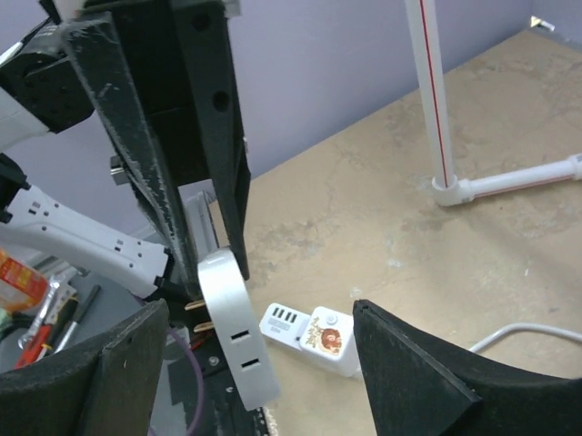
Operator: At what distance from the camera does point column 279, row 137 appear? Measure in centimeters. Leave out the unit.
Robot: 80
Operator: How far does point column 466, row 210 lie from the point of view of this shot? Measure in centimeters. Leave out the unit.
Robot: 58
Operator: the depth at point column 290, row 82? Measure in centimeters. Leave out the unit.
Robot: 73
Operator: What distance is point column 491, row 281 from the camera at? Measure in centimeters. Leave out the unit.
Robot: 51
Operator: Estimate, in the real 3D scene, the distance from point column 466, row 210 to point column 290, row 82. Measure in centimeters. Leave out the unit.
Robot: 38
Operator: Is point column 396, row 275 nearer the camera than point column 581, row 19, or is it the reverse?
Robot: point column 396, row 275
